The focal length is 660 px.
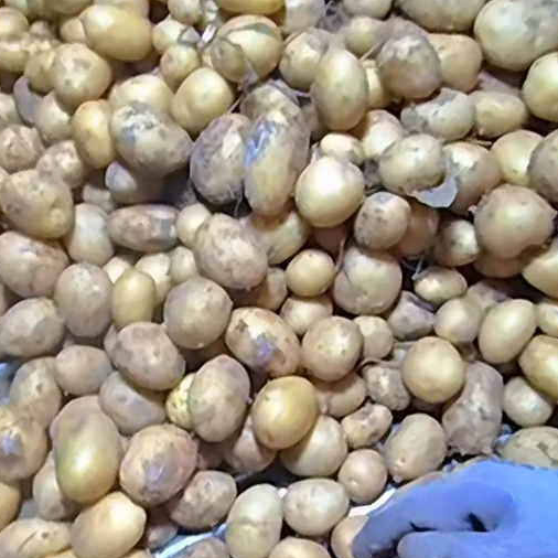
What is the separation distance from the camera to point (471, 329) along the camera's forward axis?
452 millimetres

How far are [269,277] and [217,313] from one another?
0.182 feet

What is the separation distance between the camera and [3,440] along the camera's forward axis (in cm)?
41.8

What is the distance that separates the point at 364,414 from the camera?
1.490 ft

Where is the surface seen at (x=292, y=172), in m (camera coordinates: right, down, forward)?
(0.009, -0.068, 0.421)

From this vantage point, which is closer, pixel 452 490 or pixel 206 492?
pixel 452 490

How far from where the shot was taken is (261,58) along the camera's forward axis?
44.1 centimetres

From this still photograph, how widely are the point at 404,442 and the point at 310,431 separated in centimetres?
6.5

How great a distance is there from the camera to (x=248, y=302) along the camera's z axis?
44.7cm

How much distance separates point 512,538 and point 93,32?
426mm

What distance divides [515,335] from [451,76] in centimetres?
18.1

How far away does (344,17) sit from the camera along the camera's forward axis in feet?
1.547

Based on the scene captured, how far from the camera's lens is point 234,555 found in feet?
1.386

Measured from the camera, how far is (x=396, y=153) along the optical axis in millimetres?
419

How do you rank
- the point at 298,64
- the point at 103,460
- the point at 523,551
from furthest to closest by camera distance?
the point at 298,64
the point at 103,460
the point at 523,551

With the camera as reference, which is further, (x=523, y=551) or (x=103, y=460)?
(x=103, y=460)

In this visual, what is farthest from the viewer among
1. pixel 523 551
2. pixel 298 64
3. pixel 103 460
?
pixel 298 64

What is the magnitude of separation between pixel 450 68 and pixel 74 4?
0.979 feet

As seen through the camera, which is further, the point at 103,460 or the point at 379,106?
the point at 379,106

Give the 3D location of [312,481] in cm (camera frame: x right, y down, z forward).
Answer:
(2.2, 13.3, 43.5)

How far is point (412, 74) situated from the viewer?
0.424 metres

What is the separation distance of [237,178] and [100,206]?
0.371 ft

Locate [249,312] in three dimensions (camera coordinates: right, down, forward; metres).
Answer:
(-0.020, 0.023, 0.441)
